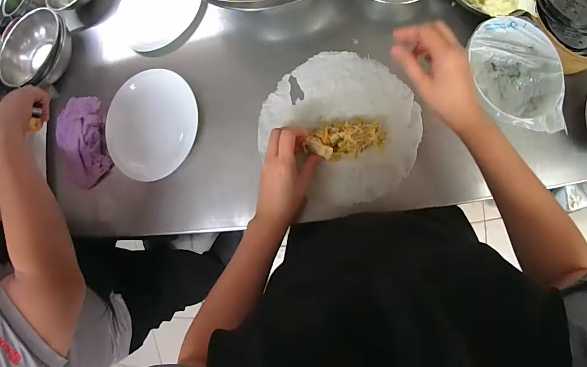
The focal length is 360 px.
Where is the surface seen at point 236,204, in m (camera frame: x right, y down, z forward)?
(-0.094, 0.035, 0.582)

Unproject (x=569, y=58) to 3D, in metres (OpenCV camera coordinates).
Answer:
(0.439, -0.198, 0.419)

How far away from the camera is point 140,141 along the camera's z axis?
0.558 metres

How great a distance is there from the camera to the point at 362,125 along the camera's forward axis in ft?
1.664

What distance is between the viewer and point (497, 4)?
1.368 ft

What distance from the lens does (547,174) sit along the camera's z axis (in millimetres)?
487

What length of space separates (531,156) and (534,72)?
5.49 inches

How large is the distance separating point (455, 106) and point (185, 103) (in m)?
0.402

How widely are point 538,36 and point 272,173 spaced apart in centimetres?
45.7

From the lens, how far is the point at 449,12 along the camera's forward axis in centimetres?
54.9

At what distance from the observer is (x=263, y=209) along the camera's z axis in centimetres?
47.2

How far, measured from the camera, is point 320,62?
53.4cm

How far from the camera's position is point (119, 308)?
65.6 centimetres

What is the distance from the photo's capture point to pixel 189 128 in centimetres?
54.8

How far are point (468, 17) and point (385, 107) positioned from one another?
261 mm

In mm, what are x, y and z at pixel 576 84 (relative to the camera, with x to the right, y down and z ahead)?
(504, -172, 472)

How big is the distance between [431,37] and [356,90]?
0.187 m

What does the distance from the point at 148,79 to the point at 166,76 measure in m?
0.035
